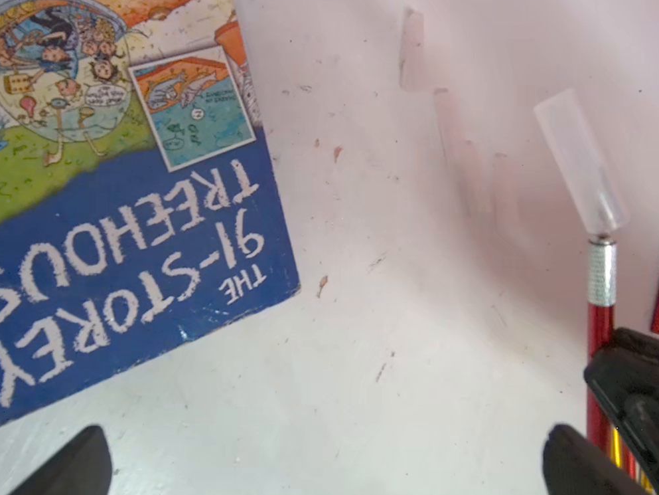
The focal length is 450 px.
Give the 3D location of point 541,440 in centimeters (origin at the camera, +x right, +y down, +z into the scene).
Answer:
(13.7, 11.5, 30.4)

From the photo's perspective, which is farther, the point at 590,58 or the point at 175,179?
the point at 590,58

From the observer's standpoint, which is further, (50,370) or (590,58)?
(590,58)

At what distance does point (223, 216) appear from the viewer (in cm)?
17.3

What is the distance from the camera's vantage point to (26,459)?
16.5 centimetres

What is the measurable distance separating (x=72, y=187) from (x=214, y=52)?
71 mm

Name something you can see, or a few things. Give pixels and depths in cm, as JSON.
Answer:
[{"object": "blue paperback book", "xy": [16, 119], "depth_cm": 13.4}, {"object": "held knife", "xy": [602, 292], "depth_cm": 14.8}]

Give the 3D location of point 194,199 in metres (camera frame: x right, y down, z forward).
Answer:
(-0.051, -0.018, 0.166)

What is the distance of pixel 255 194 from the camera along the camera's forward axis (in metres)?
0.18

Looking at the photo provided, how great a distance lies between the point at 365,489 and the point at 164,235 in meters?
0.16

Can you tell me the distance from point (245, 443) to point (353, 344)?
0.07m

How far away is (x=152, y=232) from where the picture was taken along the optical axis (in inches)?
6.21

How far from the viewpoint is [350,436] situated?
0.23 m

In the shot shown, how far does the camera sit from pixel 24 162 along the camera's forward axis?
135 mm

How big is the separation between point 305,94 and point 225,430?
0.491 feet

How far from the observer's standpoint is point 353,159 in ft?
0.76

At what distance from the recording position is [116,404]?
17.9cm

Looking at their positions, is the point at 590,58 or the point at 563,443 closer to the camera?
the point at 563,443
